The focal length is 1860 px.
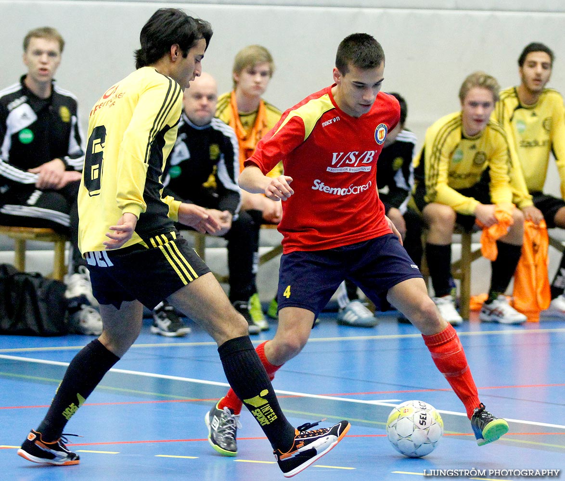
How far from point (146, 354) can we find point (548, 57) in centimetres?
583

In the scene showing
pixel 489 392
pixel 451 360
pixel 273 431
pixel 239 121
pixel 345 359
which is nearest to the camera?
pixel 273 431

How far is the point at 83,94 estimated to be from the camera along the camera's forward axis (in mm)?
16984

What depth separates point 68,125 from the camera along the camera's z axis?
1433cm

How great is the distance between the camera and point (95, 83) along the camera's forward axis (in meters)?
17.0

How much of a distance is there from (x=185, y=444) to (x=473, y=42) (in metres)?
12.2

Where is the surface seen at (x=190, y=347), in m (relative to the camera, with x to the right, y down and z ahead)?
(-0.63, 0.73, 12.72)

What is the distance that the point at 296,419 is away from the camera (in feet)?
27.8

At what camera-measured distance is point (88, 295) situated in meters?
13.5

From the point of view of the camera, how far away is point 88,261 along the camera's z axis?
686 centimetres

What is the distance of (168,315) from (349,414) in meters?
5.12

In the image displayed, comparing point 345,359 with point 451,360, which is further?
point 345,359

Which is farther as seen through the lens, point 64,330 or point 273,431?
point 64,330

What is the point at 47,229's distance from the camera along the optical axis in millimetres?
13836

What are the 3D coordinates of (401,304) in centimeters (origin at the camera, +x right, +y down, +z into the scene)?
(50, 27, 785)

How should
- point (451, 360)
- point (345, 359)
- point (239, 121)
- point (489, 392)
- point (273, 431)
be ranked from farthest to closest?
1. point (239, 121)
2. point (345, 359)
3. point (489, 392)
4. point (451, 360)
5. point (273, 431)

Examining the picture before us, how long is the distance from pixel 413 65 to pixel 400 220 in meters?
4.62

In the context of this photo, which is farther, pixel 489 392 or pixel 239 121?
pixel 239 121

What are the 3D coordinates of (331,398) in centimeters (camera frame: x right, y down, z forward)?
(25, 80, 941)

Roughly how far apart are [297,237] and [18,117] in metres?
6.17

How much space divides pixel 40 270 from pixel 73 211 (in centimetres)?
311

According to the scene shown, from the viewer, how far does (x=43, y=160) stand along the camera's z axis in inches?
558

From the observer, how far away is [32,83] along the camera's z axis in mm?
14164
